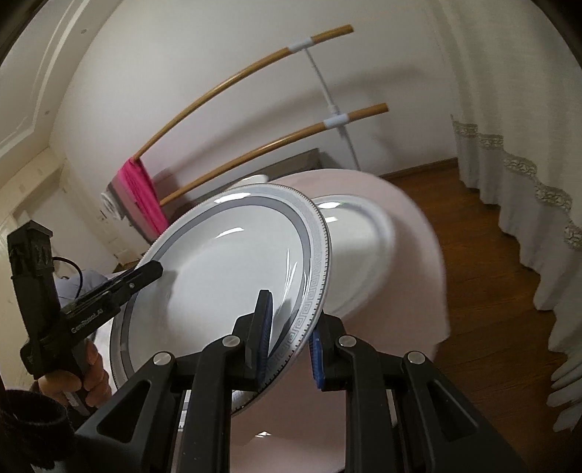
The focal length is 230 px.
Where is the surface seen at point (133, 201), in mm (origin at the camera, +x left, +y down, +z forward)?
(1388, -316, 1657)

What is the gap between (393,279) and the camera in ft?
0.611

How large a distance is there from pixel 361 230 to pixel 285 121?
4.667 ft

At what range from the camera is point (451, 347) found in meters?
0.587

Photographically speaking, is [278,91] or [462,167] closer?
[462,167]

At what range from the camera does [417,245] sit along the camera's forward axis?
0.664 feet

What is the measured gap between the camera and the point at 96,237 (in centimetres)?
293.4

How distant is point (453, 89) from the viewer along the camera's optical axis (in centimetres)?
77.4

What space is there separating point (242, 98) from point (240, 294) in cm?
158.0

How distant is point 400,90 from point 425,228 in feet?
4.607

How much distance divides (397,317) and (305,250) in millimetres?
102

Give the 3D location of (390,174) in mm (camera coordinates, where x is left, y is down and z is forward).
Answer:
(-727, -451, 1521)

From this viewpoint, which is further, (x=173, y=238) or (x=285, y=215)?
(x=173, y=238)

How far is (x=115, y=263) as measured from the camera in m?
3.266

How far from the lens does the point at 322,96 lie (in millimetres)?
1260

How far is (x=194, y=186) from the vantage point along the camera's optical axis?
4.866ft

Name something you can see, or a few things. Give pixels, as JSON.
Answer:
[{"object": "wooden floor", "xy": [487, 254]}]

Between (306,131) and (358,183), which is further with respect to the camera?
(306,131)
